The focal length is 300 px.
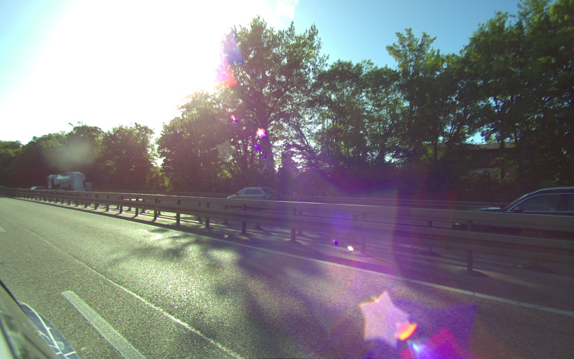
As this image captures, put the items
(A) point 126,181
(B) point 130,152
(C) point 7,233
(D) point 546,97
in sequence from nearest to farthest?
(C) point 7,233 → (D) point 546,97 → (B) point 130,152 → (A) point 126,181

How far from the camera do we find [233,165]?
41674 millimetres

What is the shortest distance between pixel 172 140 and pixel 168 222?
35650 mm

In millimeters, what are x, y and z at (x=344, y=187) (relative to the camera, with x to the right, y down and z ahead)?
(5157, 693, 24902)

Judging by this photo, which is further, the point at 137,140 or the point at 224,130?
the point at 137,140

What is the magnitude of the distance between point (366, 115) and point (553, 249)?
75.5ft

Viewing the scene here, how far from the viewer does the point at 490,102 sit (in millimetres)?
16584

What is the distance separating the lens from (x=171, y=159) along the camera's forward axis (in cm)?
4281

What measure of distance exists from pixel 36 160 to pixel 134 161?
48607mm

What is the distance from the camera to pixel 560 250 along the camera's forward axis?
4.15 m

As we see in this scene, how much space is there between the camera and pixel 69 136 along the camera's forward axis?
68.8 m

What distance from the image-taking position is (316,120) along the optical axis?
28898 mm

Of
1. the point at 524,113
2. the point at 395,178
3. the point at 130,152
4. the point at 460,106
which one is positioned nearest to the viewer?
the point at 524,113

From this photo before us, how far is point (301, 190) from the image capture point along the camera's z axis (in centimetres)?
3024

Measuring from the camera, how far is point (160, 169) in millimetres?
55614

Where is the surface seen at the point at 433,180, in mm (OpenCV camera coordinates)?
(10242, 135, 20292)

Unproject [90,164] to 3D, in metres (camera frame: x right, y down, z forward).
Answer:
(-44.12, -3.20, 68.48)

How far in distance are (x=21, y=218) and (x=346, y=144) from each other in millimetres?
25814

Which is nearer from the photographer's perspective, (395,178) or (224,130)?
(395,178)

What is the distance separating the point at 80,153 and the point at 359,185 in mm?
63230

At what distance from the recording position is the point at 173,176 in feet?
157

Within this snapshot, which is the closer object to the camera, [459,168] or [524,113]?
[524,113]

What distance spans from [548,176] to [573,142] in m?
2.81
